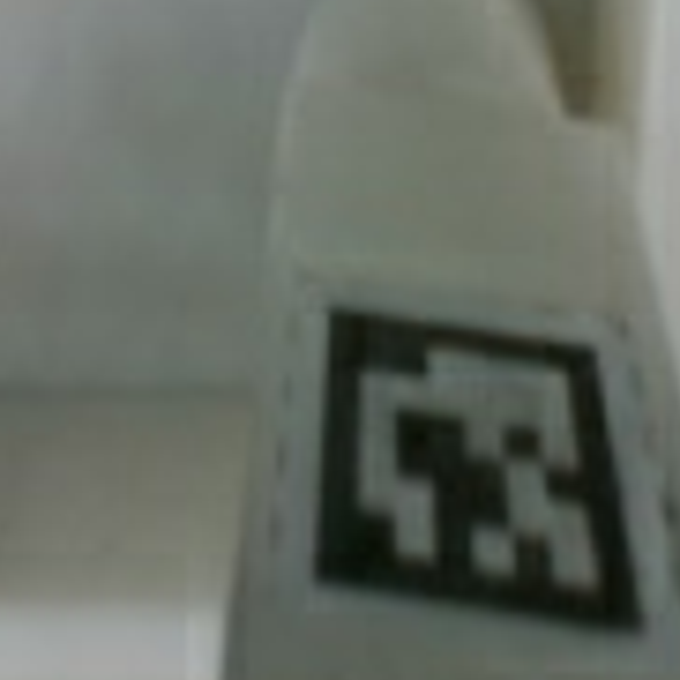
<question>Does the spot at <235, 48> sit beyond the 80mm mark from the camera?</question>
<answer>yep</answer>
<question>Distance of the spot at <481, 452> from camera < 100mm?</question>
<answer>yep</answer>
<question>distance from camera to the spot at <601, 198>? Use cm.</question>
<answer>about 10.4cm</answer>
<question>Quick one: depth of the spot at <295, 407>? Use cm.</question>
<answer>about 8.6cm</answer>
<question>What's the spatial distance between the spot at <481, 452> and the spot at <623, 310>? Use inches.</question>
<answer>about 0.7in</answer>
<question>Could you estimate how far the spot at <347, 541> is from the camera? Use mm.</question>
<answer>about 79mm</answer>
